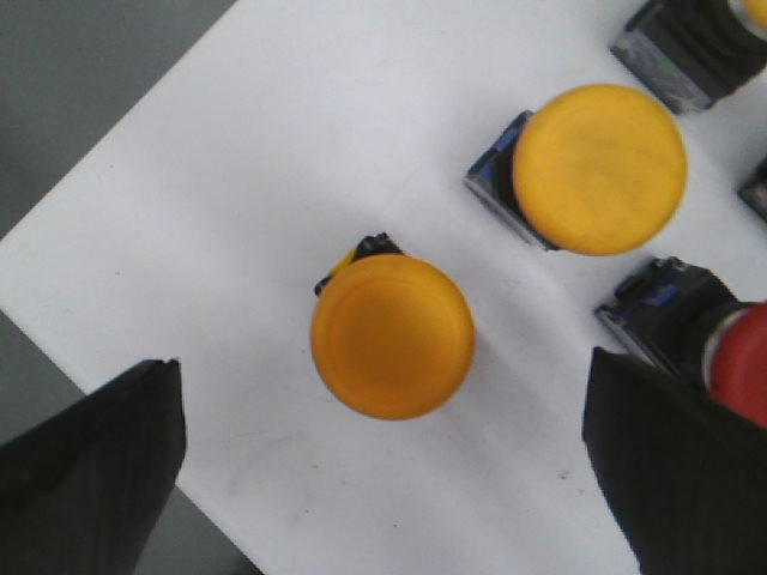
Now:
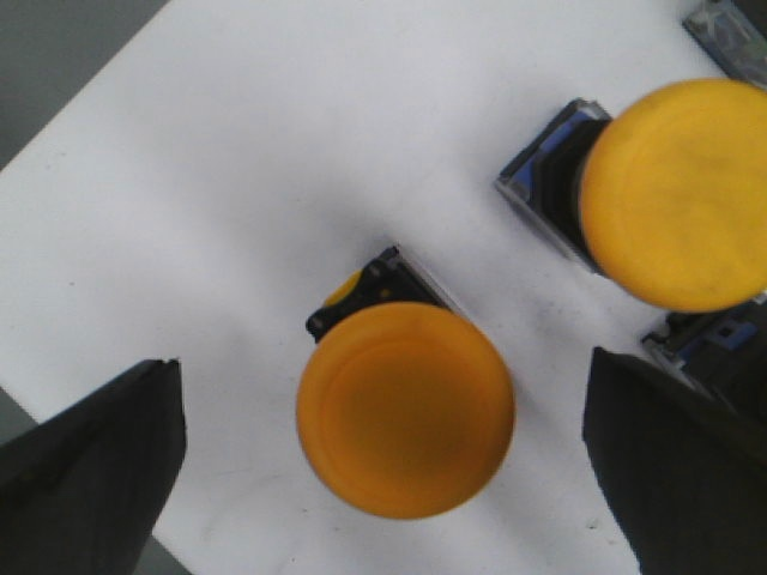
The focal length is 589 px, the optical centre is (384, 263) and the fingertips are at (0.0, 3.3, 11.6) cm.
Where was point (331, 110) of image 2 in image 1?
[329, 127]
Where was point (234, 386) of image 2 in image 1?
[253, 358]
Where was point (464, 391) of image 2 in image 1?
[435, 316]
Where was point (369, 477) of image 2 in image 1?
[367, 385]
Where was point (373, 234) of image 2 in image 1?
[367, 226]
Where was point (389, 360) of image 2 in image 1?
[377, 295]
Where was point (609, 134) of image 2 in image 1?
[530, 125]
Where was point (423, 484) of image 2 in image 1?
[408, 389]
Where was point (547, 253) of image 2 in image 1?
[512, 239]
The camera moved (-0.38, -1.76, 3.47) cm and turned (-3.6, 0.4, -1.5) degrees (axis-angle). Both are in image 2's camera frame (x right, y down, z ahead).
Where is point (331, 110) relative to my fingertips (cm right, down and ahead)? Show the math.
In image 1: (329, 127)
Lens distortion: small
Corrected for the turn = (329, 127) rotated by (3.6, -0.4, 1.5) degrees = (328, 86)
Parallax in y = 86 - 110 = -24 px
Pixels from centre = 86 - 263 = -177 px
Depth = (focal length × move down - pixels from centre × move ahead) / parallax = (589 × (-1.76) - (-177) × 3.47) / (-24) = (-1036.64 - (-614.19)) / (-24) = -422.45 / (-24) = 17.6 cm
Right of the camera = (x - centre x) × depth / focal length = (331 - 384) × 17.6 / 589 = -1.6 cm
Down from the camera = (y - centre y) × depth / focal length = (110 - 263) × 17.6 / 589 = -4.6 cm
Offset = (right, down, depth) - fingertips = (-1.6, -4.6, 17.6) - (0.0, 3.3, 11.6) = (-1.6, -7.9, 6.0) cm
Between the fingers? no
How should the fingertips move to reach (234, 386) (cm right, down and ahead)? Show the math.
In image 1: (253, 358)
Lens distortion: small
Corrected for the turn = (253, 358) rotated by (3.6, -0.4, 1.5) degrees = (248, 317)
Parallax in y = 317 - 386 = -69 px
Pixels from centre = 317 - 263 = 54 px
Depth = (focal length × move down - pixels from centre × move ahead) / parallax = (589 × (-1.76) - 54 × 3.47) / (-69) = (-1036.64 - 187.38) / (-69) = -1224.02 / (-69) = 17.7 cm
Right of the camera = (x - centre x) × depth / focal length = (234 - 384) × 17.7 / 589 = -4.5 cm
Down from the camera = (y - centre y) × depth / focal length = (386 - 263) × 17.7 / 589 = 3.7 cm
Offset = (right, down, depth) - fingertips = (-4.5, 3.7, 17.7) - (0.0, 3.3, 11.6) = (-4.5, 0.4, 6.1) cm
Between the fingers? no
